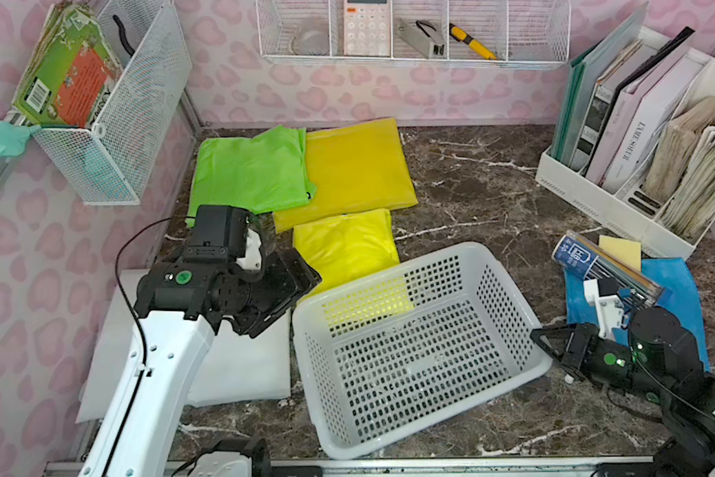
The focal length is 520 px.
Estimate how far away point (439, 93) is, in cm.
121.0
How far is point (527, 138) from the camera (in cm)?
120.5
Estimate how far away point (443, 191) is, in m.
1.107
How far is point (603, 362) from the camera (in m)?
0.674
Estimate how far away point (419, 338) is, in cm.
89.0
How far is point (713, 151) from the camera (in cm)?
85.9
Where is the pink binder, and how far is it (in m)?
(645, 109), 0.903 m
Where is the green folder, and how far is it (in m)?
(586, 66), 0.882 m
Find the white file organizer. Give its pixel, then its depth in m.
(645, 119), 0.907 m
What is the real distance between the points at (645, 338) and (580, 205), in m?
0.486
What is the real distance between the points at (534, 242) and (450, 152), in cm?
28.4
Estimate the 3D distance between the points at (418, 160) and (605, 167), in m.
0.397
